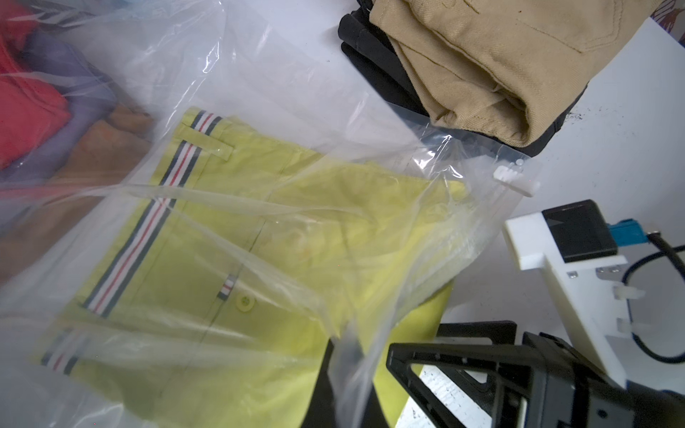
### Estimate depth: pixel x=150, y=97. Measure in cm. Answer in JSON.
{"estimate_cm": 29.0}

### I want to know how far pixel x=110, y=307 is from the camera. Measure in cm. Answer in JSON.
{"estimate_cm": 18.5}

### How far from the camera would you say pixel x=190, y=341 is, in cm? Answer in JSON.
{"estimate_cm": 18.3}

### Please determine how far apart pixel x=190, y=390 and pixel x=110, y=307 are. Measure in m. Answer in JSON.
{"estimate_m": 0.086}

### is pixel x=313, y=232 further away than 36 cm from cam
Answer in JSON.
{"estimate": false}

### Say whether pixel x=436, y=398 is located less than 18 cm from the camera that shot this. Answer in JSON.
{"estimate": true}

